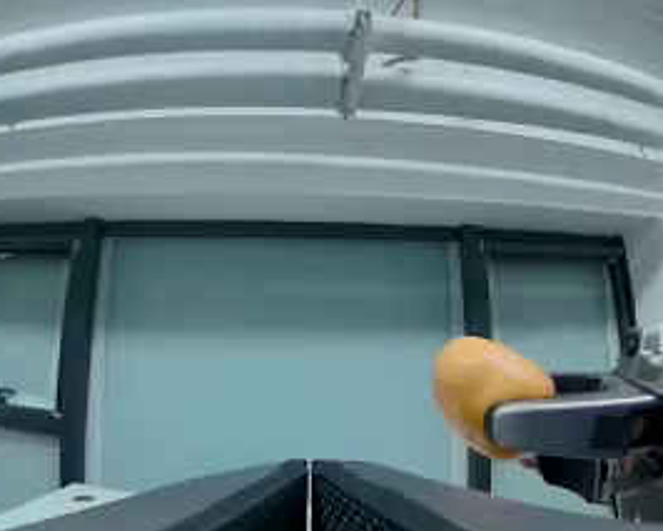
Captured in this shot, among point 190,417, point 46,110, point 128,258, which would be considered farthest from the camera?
point 128,258

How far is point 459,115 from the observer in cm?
122.8

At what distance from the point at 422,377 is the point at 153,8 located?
209.4 centimetres

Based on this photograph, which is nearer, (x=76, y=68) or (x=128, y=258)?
(x=76, y=68)

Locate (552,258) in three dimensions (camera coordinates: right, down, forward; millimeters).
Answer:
(1105, -42, 1756)

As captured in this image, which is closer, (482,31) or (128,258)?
(482,31)

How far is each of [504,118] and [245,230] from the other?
3.667 feet

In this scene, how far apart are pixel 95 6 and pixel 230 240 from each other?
4.532 feet

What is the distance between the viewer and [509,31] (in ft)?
5.516

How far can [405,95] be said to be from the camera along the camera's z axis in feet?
3.795

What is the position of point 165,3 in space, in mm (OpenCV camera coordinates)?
(-767, -1255, 1486)

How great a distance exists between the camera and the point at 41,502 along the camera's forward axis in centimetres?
74.8

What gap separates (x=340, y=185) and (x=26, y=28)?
1.813m

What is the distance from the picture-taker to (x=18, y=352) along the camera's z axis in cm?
139.2

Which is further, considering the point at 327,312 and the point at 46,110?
the point at 327,312

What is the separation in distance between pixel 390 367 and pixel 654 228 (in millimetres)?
1511

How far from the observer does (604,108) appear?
1.217 metres

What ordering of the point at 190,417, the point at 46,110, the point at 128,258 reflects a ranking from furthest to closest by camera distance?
1. the point at 128,258
2. the point at 190,417
3. the point at 46,110

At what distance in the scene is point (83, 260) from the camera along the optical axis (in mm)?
1448

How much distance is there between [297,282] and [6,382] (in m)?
1.461

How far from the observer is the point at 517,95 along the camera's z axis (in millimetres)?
1170

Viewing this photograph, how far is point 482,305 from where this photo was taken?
157.7 cm

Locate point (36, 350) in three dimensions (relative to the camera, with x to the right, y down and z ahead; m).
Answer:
(-1.342, 0.384, 1.406)
